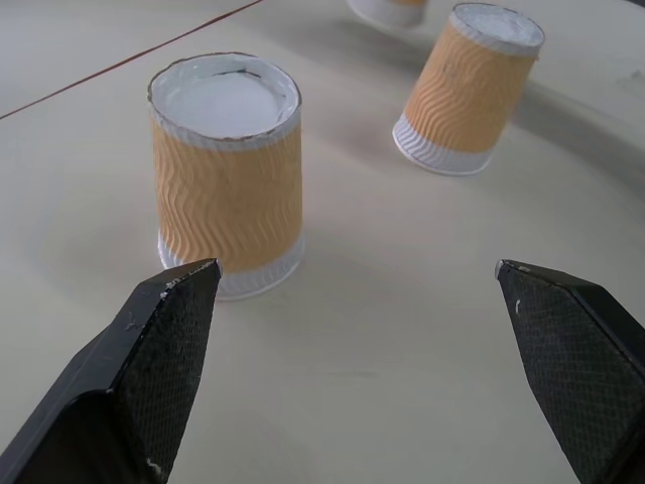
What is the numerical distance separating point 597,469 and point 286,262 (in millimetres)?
152

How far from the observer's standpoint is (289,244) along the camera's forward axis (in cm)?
19.4

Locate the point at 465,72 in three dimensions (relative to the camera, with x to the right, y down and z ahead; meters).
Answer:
(0.081, -0.099, 0.226)

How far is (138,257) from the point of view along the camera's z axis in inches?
8.00

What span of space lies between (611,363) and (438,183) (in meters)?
0.22

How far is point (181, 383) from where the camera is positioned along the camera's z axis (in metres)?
0.07

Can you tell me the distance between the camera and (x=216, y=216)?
15.9 cm

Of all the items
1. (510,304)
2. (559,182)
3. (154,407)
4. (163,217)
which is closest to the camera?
(154,407)

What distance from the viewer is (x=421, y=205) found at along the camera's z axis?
0.838ft

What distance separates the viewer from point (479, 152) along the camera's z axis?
26.1 cm

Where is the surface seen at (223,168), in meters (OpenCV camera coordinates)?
(-0.036, -0.027, 0.143)

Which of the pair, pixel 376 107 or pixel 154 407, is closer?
pixel 154 407

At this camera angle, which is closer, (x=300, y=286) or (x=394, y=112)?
(x=300, y=286)

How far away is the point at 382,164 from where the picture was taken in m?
0.27

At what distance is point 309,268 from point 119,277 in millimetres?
95

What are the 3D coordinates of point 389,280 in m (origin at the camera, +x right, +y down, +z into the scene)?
(0.035, 0.020, 0.213)

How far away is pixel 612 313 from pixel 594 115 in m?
0.38

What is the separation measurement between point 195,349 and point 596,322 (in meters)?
0.07

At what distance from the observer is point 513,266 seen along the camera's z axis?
9.6 cm

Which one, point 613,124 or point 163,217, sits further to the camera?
point 613,124

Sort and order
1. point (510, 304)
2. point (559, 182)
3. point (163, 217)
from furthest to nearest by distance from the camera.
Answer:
point (559, 182) → point (163, 217) → point (510, 304)

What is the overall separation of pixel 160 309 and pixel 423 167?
0.24 meters

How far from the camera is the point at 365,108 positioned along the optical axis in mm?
310
